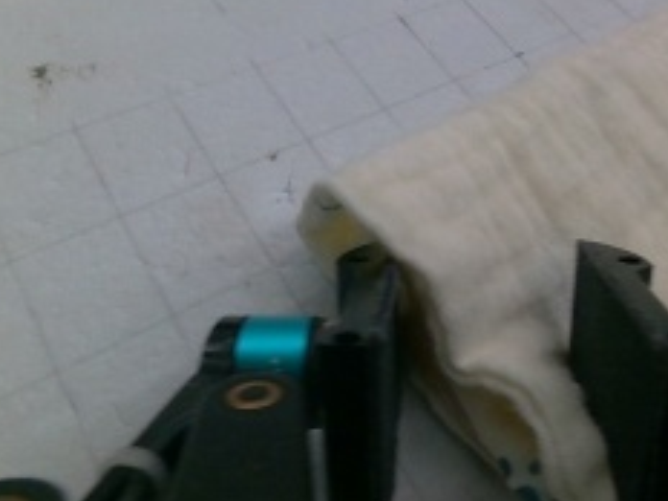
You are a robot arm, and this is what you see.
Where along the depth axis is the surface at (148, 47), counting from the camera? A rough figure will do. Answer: Approx. 15 cm
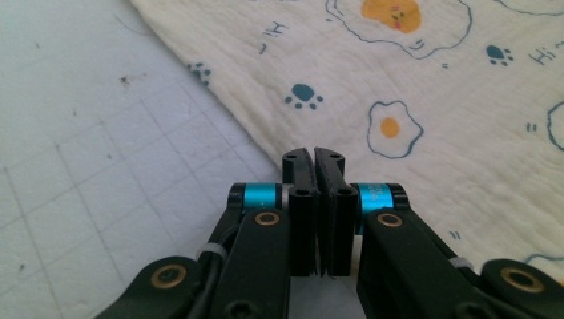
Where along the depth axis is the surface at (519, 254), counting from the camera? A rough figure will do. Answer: Approx. 11 cm
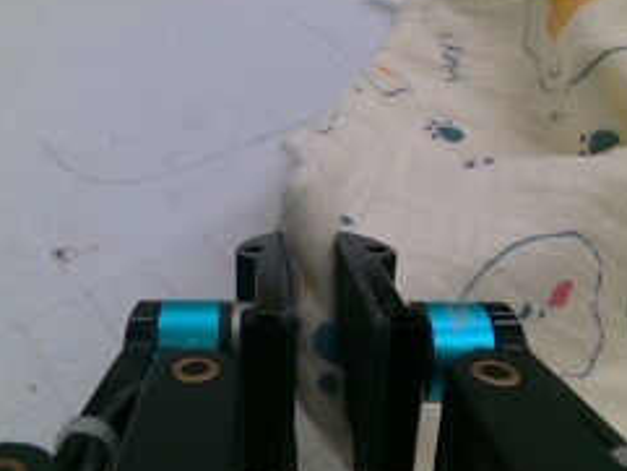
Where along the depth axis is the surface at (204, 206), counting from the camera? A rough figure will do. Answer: Approx. 19 cm
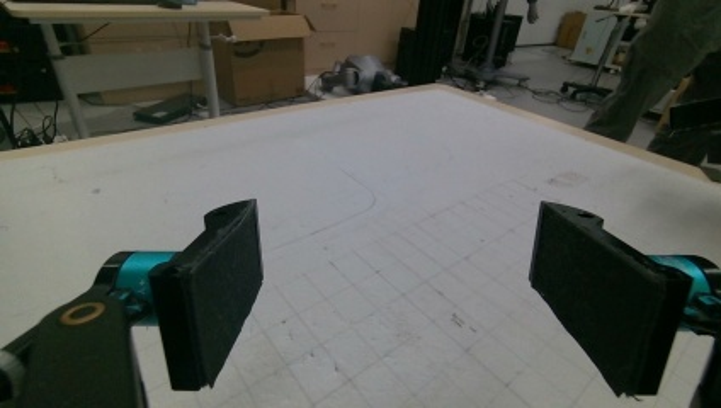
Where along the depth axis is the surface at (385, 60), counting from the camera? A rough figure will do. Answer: Approx. 332 cm
